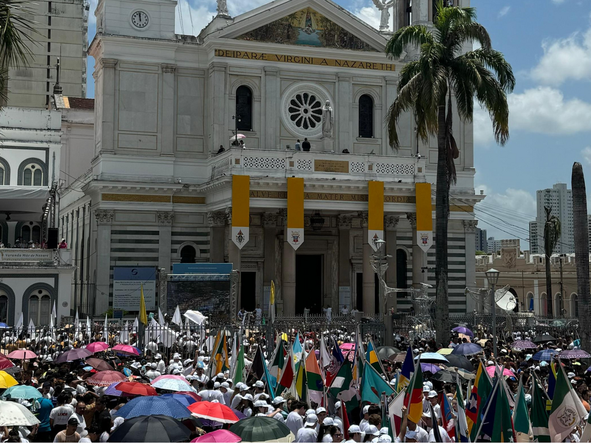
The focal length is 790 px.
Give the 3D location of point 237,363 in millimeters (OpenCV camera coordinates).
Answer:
(-1241, 3033, 16942)

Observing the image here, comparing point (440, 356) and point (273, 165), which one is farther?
point (273, 165)

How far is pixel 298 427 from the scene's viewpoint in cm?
1287

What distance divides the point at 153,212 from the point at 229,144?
566 cm

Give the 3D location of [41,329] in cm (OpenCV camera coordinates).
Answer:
(-946, 403, 2957)

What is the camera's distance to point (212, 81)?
44362 mm

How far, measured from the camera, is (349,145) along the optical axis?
46.6m

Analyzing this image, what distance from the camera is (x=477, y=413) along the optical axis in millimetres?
13847

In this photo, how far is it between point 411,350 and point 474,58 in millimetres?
16848

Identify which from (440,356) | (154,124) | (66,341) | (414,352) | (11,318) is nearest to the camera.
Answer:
(440,356)

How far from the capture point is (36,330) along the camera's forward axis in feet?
89.7

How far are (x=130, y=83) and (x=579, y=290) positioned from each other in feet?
93.2

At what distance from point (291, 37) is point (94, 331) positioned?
23.5m

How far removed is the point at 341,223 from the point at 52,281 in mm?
16568

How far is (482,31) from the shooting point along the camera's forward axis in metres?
29.8

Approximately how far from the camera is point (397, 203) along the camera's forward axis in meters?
42.0

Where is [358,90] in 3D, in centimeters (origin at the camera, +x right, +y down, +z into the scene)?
(371, -777, 4705)

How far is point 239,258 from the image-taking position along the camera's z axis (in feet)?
131

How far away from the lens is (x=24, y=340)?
25.2 m

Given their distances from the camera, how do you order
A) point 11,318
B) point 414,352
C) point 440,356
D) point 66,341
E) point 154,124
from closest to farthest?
point 440,356, point 414,352, point 66,341, point 11,318, point 154,124

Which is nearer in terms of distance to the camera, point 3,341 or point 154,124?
point 3,341

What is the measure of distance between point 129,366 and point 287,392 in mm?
5604

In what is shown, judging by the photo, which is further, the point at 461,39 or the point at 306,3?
the point at 306,3
